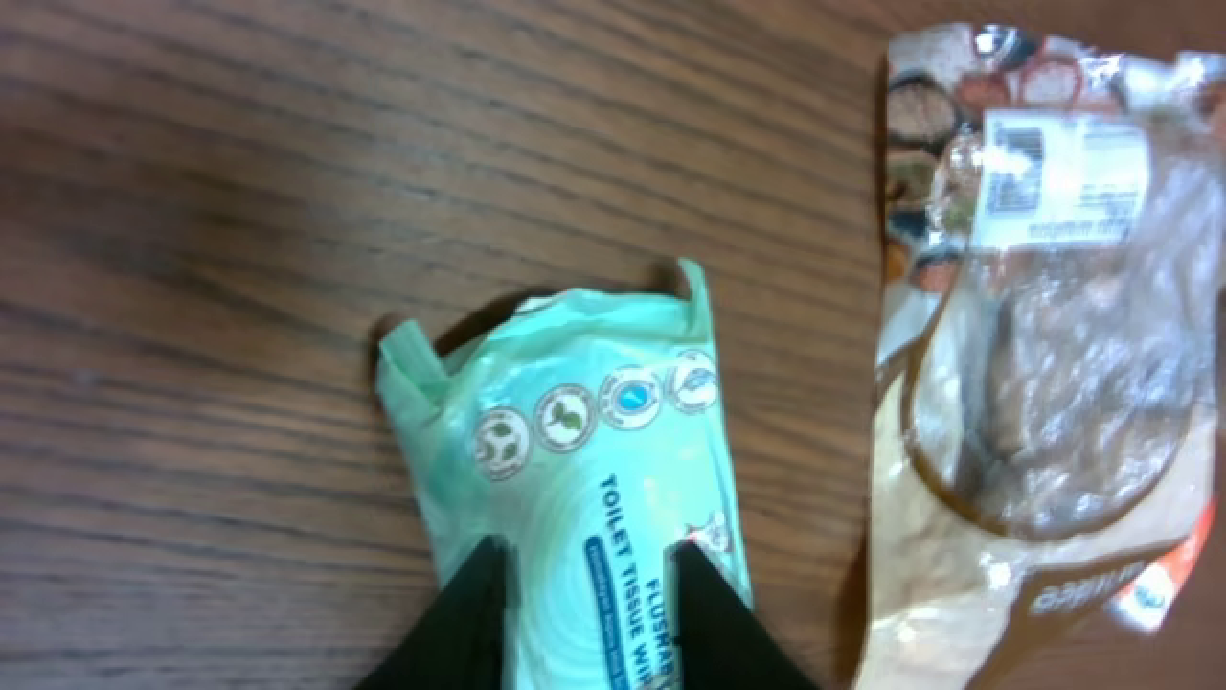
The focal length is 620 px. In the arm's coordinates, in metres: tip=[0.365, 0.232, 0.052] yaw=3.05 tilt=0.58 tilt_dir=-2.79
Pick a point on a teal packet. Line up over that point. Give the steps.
Teal packet: at (560, 422)
Where the gripper would land: (557, 524)
Gap right in the picture ≈ 0.005 m
Gap up in the picture ≈ 0.016 m
Picture right, in the arm's axes = (cos(yaw), sin(yaw)) = (cos(3.05), sin(3.05)) = (-0.996, 0.091)
Picture up, in the arm's axes = (-sin(yaw), cos(yaw)) = (-0.091, -0.996)
Move = gap right × picture right + gap up × picture up = 0.005 × (-0.996, 0.091) + 0.016 × (-0.091, -0.996) = (-0.006, -0.015) m
Goal = tip + move = (0.365, 0.232) + (-0.006, -0.015) = (0.359, 0.217) m
Length of the move = √((-0.006)² + (-0.015)²) = 0.016 m
Lined up before the move (within 0.02 m)? 0.016 < 0.02, so yes
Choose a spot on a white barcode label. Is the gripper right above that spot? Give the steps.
White barcode label: at (1066, 160)
Where the gripper would land: (557, 524)
Gap right in the picture ≈ 0.169 m
Gap up in the picture ≈ 0.072 m
Picture right, in the arm's axes = (cos(yaw), sin(yaw)) = (cos(3.05), sin(3.05)) = (-0.996, 0.091)
Picture up, in the arm's axes = (-sin(yaw), cos(yaw)) = (-0.091, -0.996)
Move = gap right × picture right + gap up × picture up = 0.169 × (-0.996, 0.091) + 0.072 × (-0.091, -0.996) = (-0.175, -0.056) m
Goal = tip + move = (0.365, 0.232) + (-0.175, -0.056) = (0.190, 0.176) m
Length of the move = √((-0.175)² + (-0.056)²) = 0.184 m
Lined up (within 0.02 m)? 0.184 ≥ 0.02, so no
